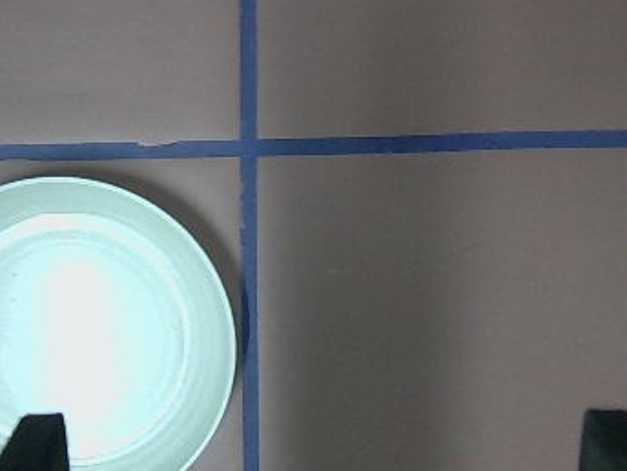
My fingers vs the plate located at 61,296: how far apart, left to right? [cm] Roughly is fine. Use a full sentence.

I need to move sideways to line up with the plate located at 61,296, and the move is 14 centimetres to the left.

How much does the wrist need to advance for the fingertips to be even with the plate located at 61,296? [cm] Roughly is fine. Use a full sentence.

In the gripper's forward direction, the gap from the tips to the plate located at 61,296 measures 33 centimetres.

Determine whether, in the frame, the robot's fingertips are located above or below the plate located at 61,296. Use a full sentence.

In the frame, the robot's fingertips are below the plate located at 61,296.

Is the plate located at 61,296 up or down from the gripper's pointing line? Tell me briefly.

The gripper should go down.

